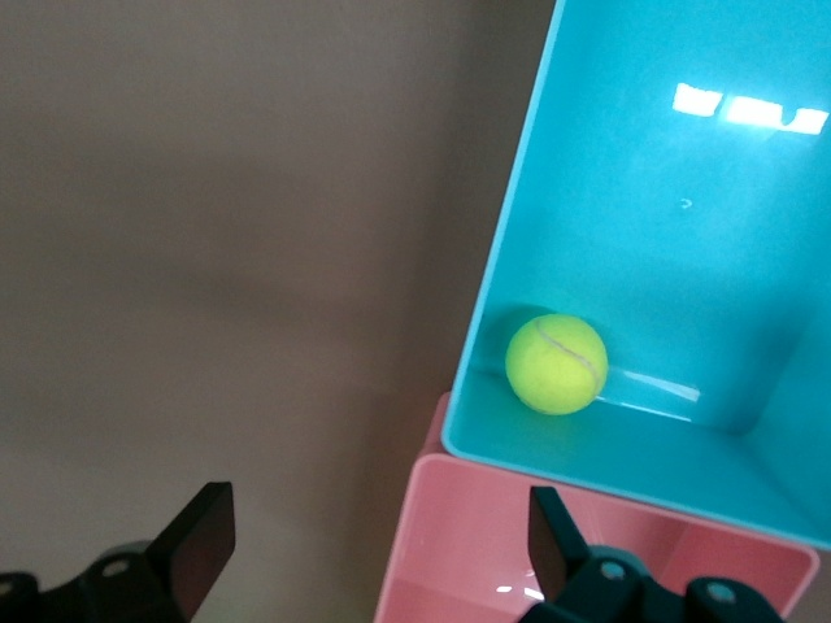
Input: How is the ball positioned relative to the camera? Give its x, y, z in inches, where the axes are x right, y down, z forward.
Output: 3.6, 1.2, 13.3
